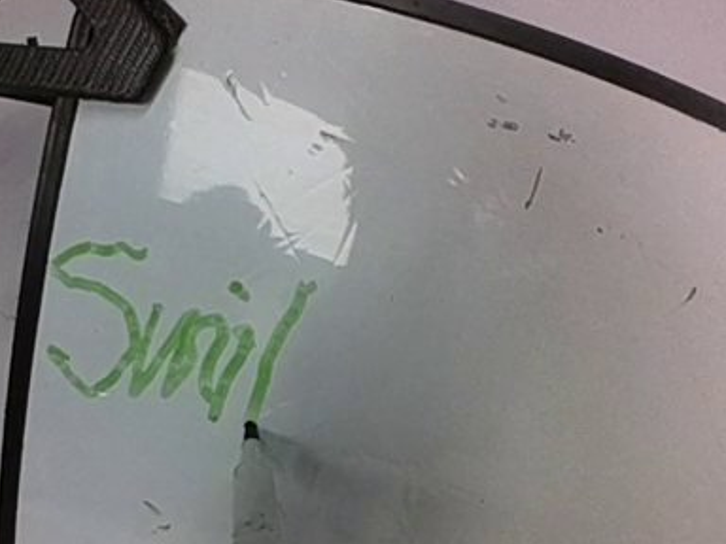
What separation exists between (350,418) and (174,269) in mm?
46

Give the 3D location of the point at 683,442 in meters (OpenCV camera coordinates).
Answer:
(0.071, 0.035, 0.129)

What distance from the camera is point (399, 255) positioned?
0.12 meters

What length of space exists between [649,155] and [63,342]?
12.6 cm

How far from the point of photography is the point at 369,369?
12.7 centimetres

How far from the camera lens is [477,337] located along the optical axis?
0.13 meters

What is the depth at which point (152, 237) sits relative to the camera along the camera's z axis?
0.12 meters

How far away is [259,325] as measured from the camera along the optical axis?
0.13m

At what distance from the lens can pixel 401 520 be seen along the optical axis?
13.3 centimetres

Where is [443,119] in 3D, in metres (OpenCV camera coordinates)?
(0.015, -0.028, 0.119)

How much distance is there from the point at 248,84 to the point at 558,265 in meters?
0.07

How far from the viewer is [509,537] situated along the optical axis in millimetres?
134

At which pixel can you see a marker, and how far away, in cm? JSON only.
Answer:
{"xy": [252, 516], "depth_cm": 10.9}

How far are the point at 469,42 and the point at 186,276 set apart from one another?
0.233 feet

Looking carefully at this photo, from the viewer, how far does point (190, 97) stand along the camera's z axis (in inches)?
4.74
